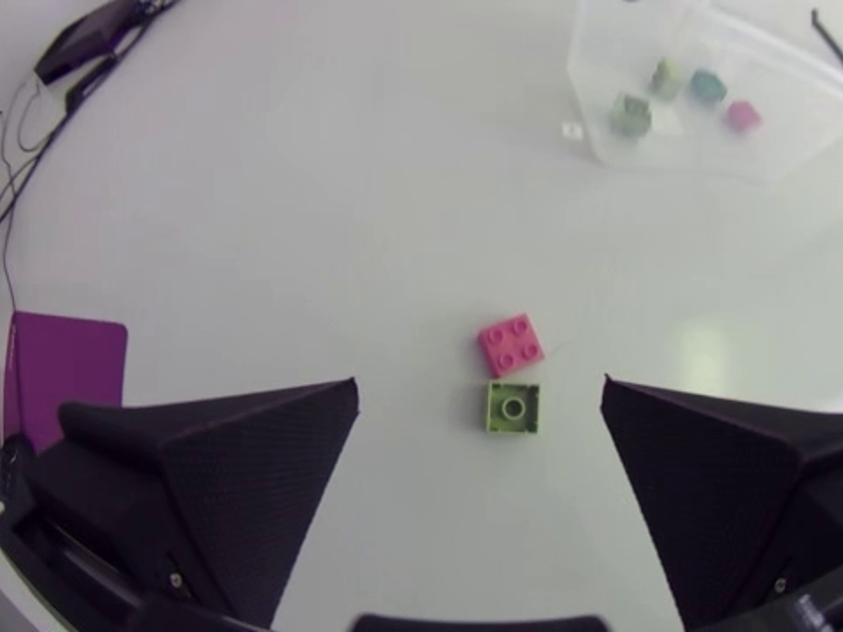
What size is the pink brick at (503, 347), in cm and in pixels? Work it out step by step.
Actual span ≈ 3.3 cm
Opposite edges: (486, 355), (535, 335)
Span in the image = sqrt((535 - 486)^2 + (355 - 335)^2) = 53 px
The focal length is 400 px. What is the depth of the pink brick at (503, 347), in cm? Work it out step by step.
Depth = focal length * actual span / span in the image = 400 * 3.3 / 53 = 24.9 cm
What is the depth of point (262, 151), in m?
0.290
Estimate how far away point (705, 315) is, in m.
0.281
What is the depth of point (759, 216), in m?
0.322
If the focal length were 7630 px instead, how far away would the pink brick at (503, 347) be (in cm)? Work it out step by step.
Depth = focal length * actual span / span in the image = 7630 * 3.3 / 53 = 475.1 cm
